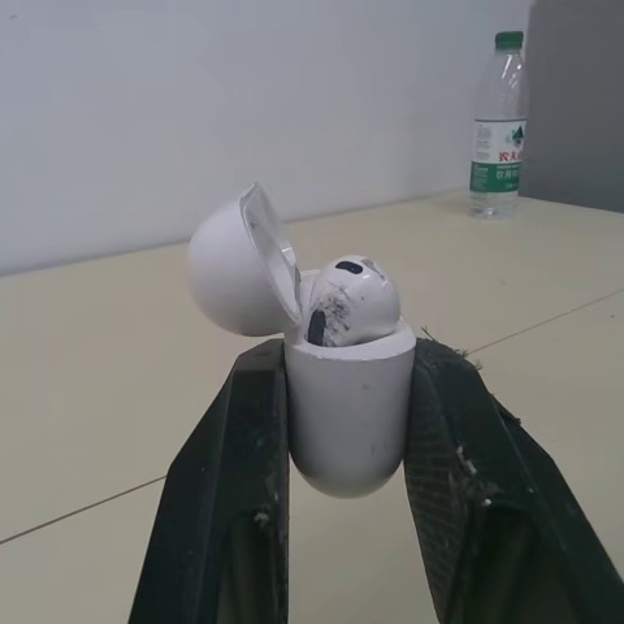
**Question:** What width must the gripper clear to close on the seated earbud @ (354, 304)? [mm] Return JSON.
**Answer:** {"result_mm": 14}

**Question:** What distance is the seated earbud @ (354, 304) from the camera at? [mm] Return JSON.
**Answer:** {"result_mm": 76}

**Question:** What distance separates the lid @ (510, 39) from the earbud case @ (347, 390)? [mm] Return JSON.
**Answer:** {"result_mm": 691}

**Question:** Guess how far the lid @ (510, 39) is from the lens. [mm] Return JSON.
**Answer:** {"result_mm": 619}

